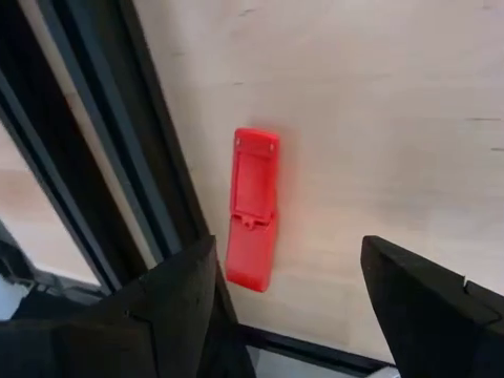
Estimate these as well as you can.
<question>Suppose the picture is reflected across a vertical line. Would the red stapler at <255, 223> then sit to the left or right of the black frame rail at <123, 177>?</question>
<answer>Left.</answer>
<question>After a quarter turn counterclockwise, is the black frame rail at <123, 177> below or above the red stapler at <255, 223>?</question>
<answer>Below.</answer>
